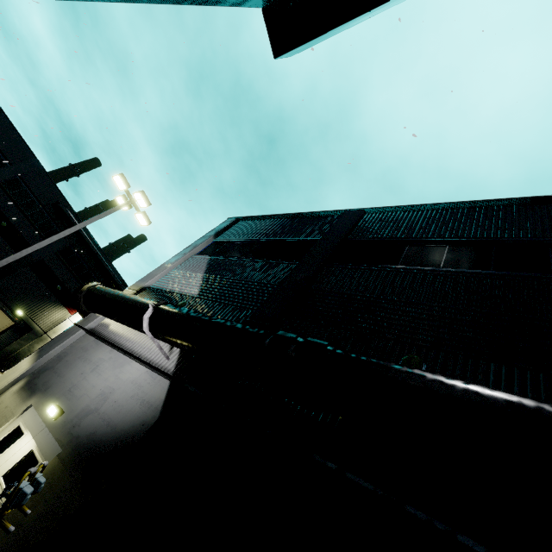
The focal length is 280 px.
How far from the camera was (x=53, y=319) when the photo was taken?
31.4m

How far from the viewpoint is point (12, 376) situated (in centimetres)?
966

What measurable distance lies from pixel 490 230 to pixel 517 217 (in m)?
1.04

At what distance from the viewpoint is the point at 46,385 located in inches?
353

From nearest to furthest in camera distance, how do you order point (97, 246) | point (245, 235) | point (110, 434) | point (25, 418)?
point (110, 434) < point (25, 418) < point (245, 235) < point (97, 246)

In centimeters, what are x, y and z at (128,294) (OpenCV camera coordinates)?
(-491, 62, 916)

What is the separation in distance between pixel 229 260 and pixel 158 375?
20.6ft

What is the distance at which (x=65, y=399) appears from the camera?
8.06 meters

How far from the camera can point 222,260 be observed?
13.0 m

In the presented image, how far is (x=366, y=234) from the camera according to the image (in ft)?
35.4

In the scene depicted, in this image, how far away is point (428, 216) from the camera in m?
10.4

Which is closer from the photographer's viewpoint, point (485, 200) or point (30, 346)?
point (485, 200)

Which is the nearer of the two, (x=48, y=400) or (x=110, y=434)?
(x=110, y=434)

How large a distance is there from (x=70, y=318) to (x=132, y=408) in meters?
32.9

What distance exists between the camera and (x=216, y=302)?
32.9 feet

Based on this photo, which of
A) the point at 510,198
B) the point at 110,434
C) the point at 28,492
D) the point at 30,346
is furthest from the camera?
the point at 30,346

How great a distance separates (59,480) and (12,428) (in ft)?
11.4

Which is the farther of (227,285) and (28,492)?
(227,285)

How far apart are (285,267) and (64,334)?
30.7 ft

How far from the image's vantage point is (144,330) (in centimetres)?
757

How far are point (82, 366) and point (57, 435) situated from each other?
2.61 meters

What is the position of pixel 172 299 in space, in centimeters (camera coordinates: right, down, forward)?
(-419, 96, 1122)

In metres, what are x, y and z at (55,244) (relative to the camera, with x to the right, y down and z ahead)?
(-24.66, -3.52, 30.89)
